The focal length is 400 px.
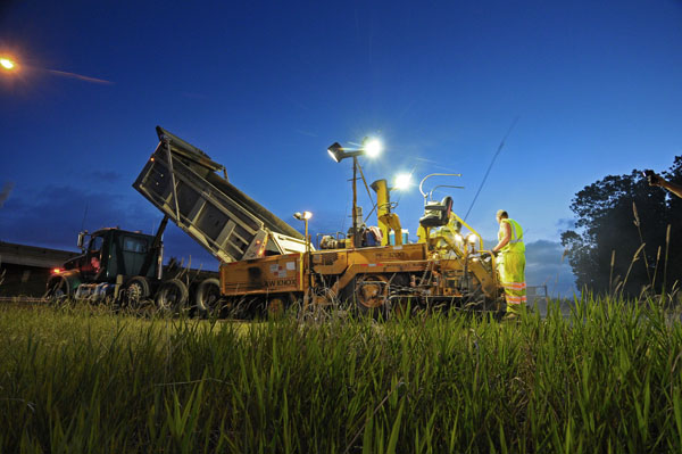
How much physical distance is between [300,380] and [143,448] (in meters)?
0.65

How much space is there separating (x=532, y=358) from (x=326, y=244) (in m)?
8.06

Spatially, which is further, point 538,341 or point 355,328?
point 355,328

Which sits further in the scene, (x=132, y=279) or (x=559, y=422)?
(x=132, y=279)

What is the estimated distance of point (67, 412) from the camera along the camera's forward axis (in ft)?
5.58

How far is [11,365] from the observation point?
2.37 meters

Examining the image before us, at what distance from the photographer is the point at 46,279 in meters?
22.3

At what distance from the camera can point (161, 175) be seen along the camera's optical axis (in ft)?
36.5

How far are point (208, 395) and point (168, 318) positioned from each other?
112cm

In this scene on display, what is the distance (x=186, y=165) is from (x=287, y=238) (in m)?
3.72

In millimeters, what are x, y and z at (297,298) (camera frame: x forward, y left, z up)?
(9164, 1007, -1648)

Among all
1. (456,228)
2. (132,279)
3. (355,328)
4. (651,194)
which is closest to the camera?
(355,328)

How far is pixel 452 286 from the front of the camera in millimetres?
7508

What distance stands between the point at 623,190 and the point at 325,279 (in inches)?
1369

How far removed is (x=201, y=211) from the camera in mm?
10719

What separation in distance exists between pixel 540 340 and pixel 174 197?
10181 mm

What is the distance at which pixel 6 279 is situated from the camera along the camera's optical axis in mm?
22250

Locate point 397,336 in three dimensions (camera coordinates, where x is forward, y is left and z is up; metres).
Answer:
(2.39, -0.34, -0.65)

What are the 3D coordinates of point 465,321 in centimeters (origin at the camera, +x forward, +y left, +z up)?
(272, -85, -65)

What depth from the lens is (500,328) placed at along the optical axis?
107 inches

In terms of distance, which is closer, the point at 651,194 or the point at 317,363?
the point at 317,363

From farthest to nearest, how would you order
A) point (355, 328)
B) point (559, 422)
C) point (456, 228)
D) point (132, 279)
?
1. point (132, 279)
2. point (456, 228)
3. point (355, 328)
4. point (559, 422)

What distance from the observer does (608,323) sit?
2.21 m
